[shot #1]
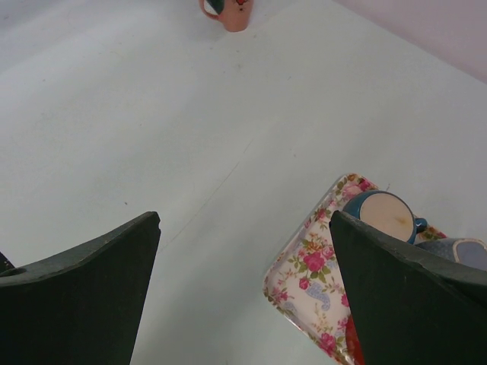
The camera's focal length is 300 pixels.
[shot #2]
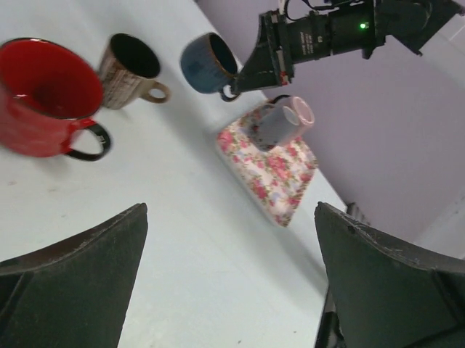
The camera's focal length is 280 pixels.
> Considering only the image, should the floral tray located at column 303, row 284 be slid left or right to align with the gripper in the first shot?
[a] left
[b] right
a
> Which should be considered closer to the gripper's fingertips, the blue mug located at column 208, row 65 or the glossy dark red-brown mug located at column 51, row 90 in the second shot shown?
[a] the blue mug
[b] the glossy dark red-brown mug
b
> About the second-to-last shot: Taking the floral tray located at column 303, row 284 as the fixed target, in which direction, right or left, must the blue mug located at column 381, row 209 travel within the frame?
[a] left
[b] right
a
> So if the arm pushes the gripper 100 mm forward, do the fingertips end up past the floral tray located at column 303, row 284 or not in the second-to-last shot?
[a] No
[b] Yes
b
